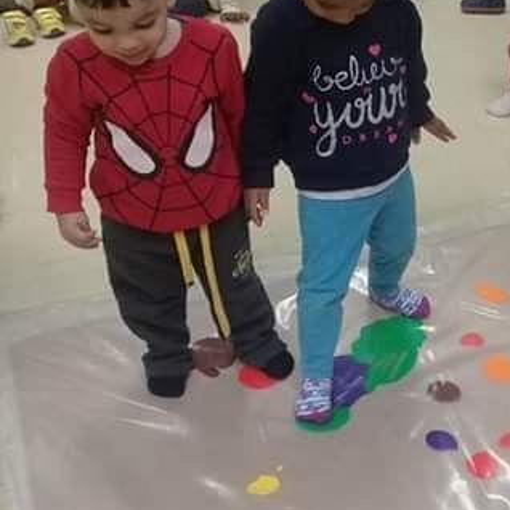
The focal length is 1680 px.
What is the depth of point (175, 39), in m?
2.561
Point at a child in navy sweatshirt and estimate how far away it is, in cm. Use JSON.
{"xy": [339, 116], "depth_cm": 262.6}
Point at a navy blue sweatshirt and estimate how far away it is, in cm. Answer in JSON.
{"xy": [334, 93], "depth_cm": 260.1}
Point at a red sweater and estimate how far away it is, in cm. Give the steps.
Position in the image: (148, 130)
Edges: (45, 149), (242, 113)
Span in the image = √((242 - 45)² + (149 - 113)²) = 200 px
Physical span ≈ 31.1 cm
Distance = focal length · physical span / span in the image = 1680 · 31.1 / 200 = 261.2 cm
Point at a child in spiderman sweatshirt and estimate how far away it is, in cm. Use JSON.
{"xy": [151, 145], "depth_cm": 260.1}
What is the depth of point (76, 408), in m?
2.883
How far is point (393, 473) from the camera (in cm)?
275.5
